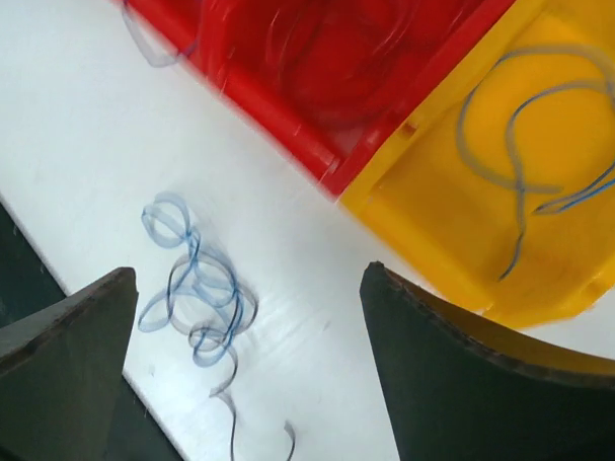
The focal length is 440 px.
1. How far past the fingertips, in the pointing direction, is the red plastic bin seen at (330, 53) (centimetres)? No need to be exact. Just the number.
20
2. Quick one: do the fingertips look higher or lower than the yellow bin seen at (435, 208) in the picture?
lower
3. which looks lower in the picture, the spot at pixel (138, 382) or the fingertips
the spot at pixel (138, 382)
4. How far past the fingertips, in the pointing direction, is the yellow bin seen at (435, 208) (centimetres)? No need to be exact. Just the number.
11
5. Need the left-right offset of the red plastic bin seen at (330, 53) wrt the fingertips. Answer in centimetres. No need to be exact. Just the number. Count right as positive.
6
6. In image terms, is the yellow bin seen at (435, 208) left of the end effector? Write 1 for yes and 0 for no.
0
